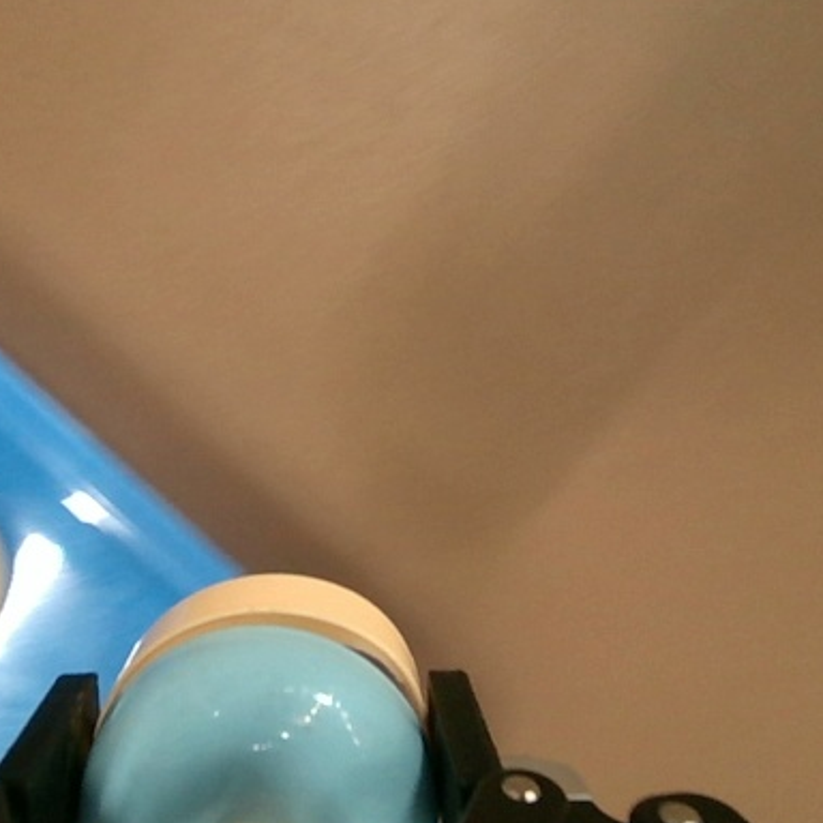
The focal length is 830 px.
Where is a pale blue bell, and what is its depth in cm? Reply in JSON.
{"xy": [260, 742], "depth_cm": 11.3}
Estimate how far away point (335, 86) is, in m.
0.251
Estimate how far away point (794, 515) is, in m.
0.264
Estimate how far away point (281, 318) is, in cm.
26.2
